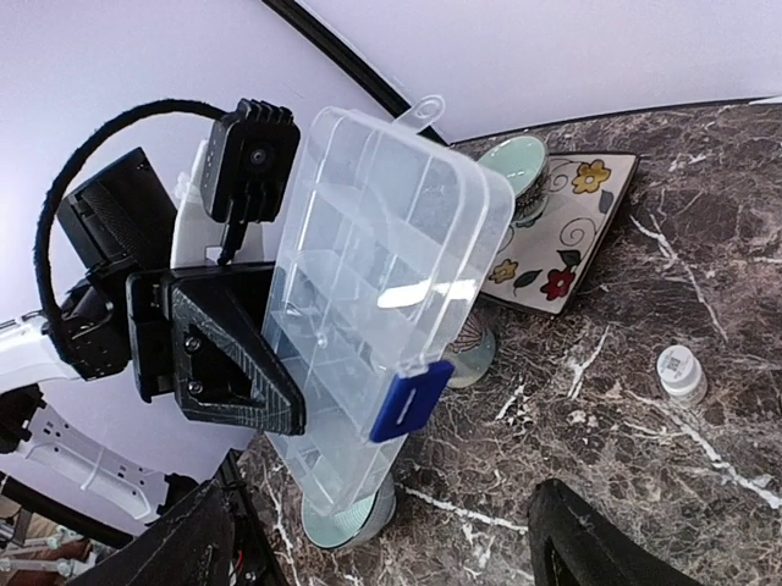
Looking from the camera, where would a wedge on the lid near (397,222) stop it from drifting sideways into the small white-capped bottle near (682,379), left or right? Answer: right
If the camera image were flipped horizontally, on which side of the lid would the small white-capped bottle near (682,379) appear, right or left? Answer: left
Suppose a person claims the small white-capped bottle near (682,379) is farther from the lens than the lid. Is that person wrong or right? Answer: right
